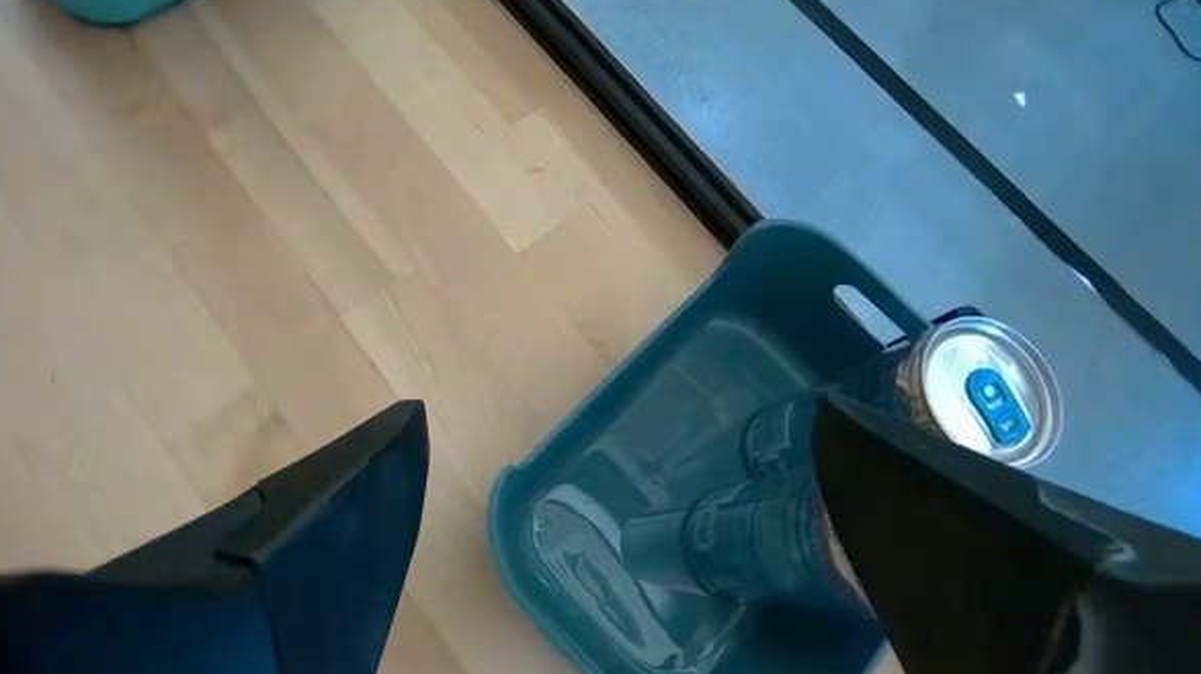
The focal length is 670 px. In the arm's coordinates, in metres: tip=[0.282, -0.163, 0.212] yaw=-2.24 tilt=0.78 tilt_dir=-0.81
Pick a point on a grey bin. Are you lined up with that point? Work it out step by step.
Grey bin: at (689, 492)
Spot straight below the gripper: (526, 550)
Offset right in the picture ≈ 0.079 m
Offset up in the picture ≈ 0.028 m
Picture right, in the arm's axes = (cos(yaw), sin(yaw)) = (cos(-2.24), sin(-2.24)) = (-0.620, -0.784)
Picture up, in the arm's axes = (-sin(yaw), cos(yaw)) = (0.784, -0.620)
Move = offset right * picture right + offset up * picture up = 0.079 * (-0.620, -0.784) + 0.028 * (0.784, -0.620) = (-0.027, -0.079) m
Target = tip + move = (0.282, -0.163) + (-0.027, -0.079) = (0.255, -0.242) m
Length of the move = sqrt((-0.027)^2 + (-0.079)^2) = 0.083 m
Lined up (within 0.02 m)? 0.083 >= 0.02, so no
